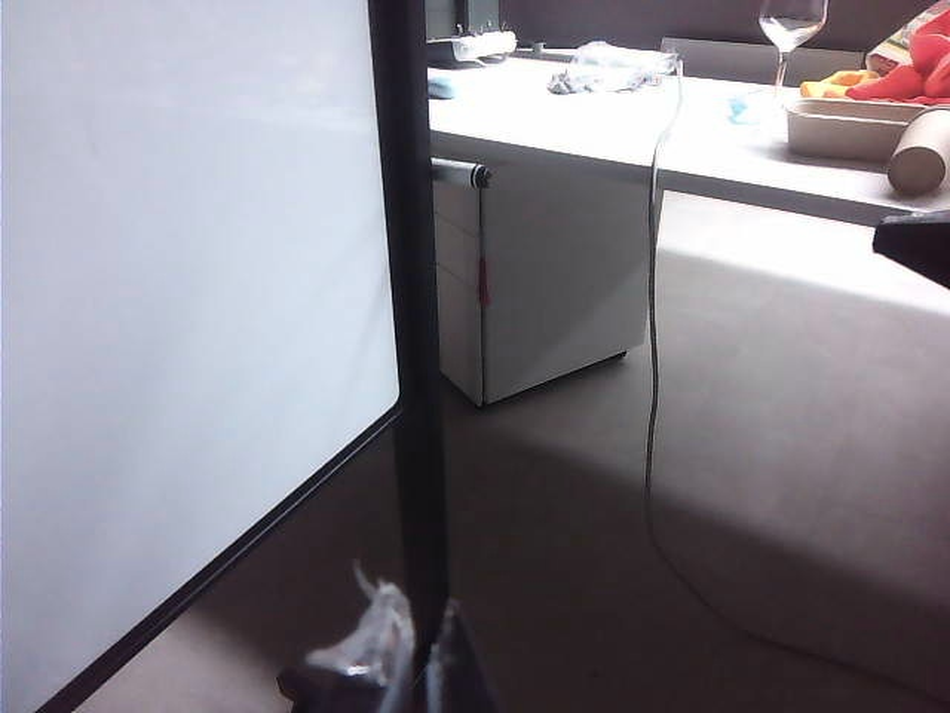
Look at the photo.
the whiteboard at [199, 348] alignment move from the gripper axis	Left 13.9 cm; down 8.2 cm
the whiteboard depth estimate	34.2 cm
